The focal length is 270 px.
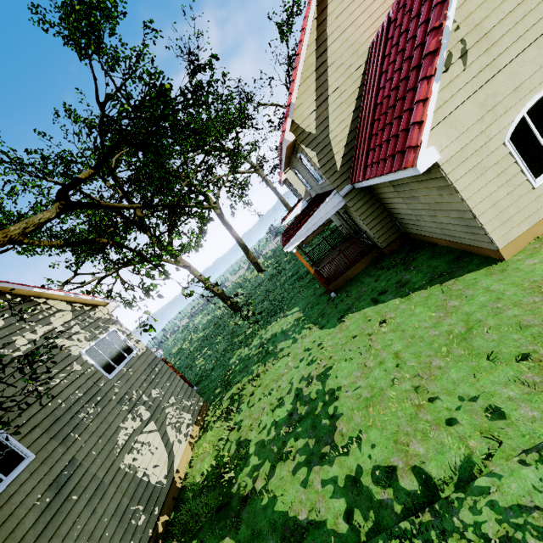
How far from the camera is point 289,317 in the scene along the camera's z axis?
556 inches

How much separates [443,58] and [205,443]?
12924 millimetres

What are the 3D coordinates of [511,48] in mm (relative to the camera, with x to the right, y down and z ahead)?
(4866, -4521, 5512)

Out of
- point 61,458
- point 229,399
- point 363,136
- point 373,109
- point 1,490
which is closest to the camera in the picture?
point 1,490

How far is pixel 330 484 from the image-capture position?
5.29 m

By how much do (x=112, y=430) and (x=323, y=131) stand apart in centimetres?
1268

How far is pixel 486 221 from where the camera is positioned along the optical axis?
6293 mm

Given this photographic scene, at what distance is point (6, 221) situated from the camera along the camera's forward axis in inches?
996

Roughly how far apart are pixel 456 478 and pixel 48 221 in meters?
6.80

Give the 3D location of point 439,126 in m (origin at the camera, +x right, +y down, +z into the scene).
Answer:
(3.63, -3.14, 5.89)

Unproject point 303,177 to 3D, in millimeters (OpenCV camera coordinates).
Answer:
(1893, -5579, 16156)

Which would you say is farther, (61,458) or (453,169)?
(61,458)

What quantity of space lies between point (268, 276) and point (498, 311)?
22.6 metres

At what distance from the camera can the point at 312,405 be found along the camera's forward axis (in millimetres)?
7449

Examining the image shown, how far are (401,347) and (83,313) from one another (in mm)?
11209

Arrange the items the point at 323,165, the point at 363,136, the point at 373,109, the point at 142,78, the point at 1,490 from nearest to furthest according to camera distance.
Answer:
the point at 1,490 < the point at 373,109 < the point at 363,136 < the point at 323,165 < the point at 142,78

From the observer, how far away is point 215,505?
23.3ft

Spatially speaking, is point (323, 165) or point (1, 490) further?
point (323, 165)

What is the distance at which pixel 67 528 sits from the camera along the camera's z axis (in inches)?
245

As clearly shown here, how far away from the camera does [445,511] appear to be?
373 cm

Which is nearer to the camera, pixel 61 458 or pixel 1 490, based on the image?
pixel 1 490

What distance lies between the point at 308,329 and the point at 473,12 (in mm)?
10000

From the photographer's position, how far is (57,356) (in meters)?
8.66
